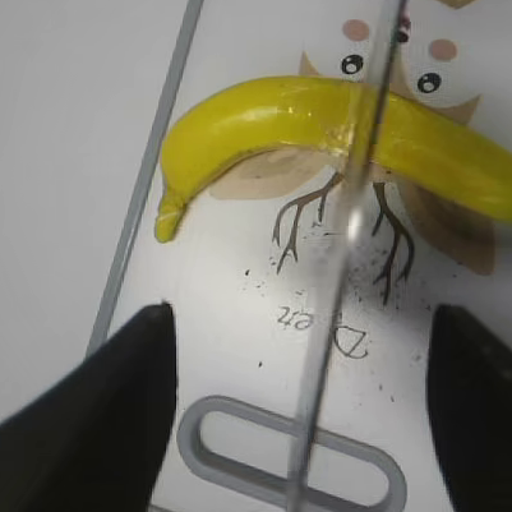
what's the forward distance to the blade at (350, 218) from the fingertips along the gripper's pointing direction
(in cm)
17.7 cm.
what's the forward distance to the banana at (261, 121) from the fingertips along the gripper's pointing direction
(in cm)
17.1 cm.
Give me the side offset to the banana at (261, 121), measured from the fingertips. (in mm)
Left by 17 mm.
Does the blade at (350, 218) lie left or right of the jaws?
Right.
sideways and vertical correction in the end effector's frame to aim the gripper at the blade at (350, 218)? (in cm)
Right by 2.5 cm and down by 4.8 cm.
